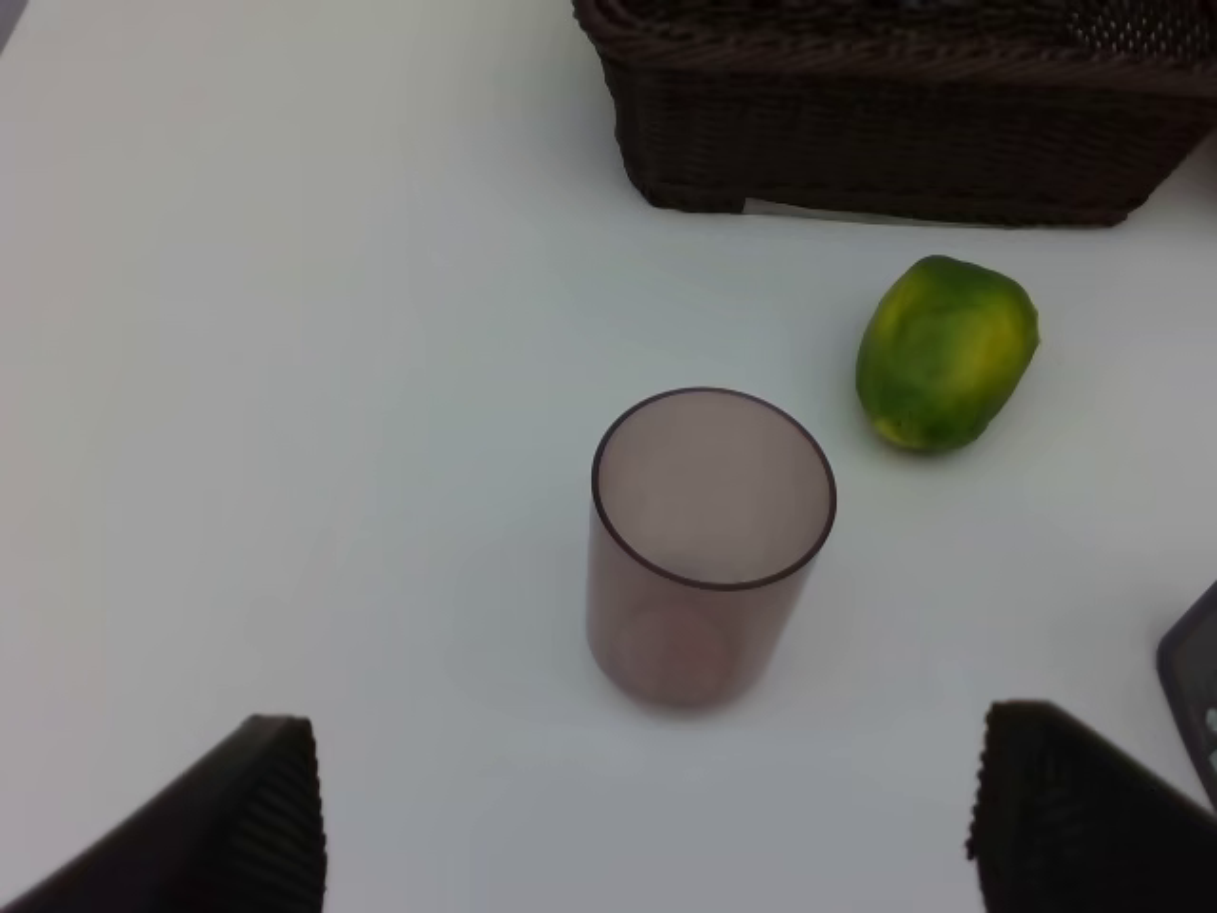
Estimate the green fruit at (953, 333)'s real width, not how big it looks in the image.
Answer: 59mm
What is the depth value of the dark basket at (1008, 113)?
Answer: 478mm
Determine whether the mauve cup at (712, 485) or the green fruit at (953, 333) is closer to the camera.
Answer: the mauve cup
